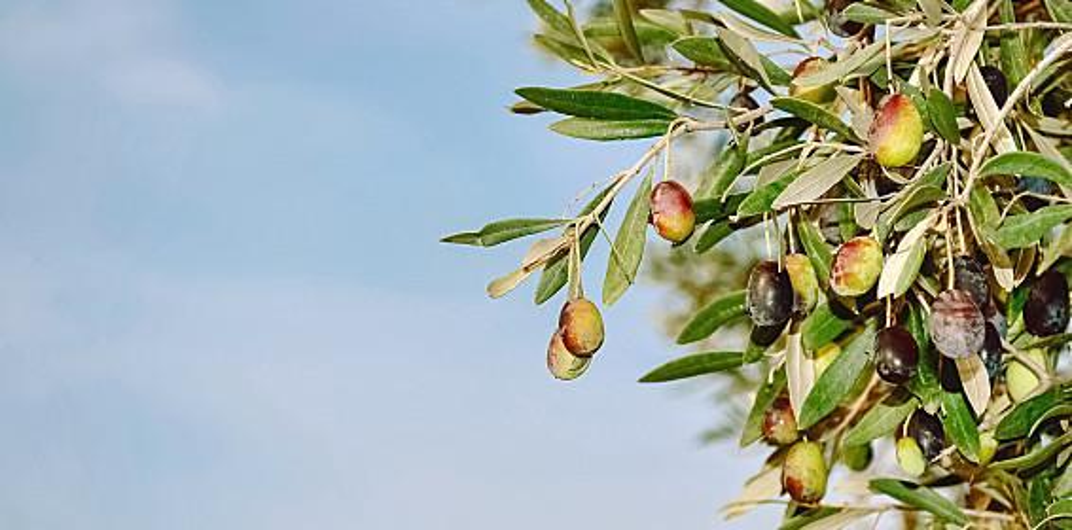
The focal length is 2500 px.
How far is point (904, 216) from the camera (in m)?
0.809
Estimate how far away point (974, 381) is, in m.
0.858
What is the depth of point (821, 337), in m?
0.877
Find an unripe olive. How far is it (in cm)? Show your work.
Location: (896, 131)
Edge pixels: (891, 165), (902, 95)
Apparent size = √((902 − 891)² + (165 − 95)²) = 71 px
Actual size ≈ 2.2 cm
Depth = focal length × actual size ÷ apparent size = 2500 × 2.2 ÷ 71 = 77.5 cm
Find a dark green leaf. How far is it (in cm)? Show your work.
Location: (595, 105)
Edge pixels: (516, 91), (675, 114)
Apparent size = √((675 − 516)² + (114 − 91)²) = 161 px
Actual size ≈ 5.4 cm
Depth = focal length × actual size ÷ apparent size = 2500 × 5.4 ÷ 161 = 83.9 cm
